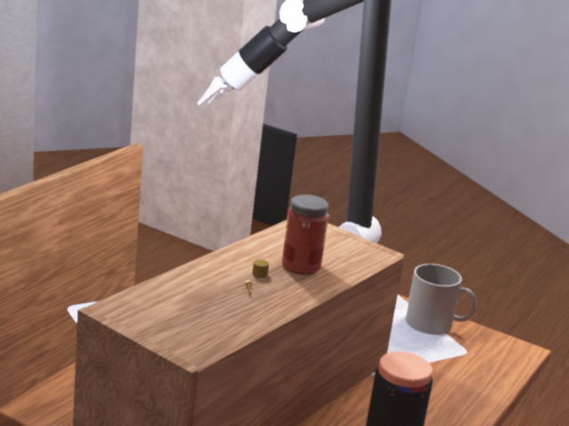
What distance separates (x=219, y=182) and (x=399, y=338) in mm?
2106

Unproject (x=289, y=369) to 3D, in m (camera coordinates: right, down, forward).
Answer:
(0.007, 0.233, 1.551)

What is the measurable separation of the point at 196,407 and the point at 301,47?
12.954ft

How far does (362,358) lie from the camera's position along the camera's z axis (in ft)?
5.718

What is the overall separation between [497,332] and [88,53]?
3.154 meters

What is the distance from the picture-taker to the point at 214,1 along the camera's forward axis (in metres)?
3.715

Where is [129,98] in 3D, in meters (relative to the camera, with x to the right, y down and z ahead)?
(-0.725, -0.534, 4.882)

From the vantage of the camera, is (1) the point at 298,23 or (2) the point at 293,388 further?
(1) the point at 298,23

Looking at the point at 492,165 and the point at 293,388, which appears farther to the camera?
the point at 492,165

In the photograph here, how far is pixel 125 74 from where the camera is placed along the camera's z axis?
482.3 cm

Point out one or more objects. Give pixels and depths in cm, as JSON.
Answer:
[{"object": "mug", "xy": [436, 299], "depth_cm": 191.6}, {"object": "jar", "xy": [400, 390], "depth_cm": 153.7}]

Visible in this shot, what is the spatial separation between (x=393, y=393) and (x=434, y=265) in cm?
48.7

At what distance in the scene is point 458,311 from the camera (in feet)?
12.623

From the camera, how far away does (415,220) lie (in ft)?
14.998

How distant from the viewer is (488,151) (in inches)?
196.10

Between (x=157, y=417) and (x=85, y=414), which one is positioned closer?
(x=157, y=417)

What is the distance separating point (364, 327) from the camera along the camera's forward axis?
1709 mm

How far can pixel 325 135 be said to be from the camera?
214.72 inches
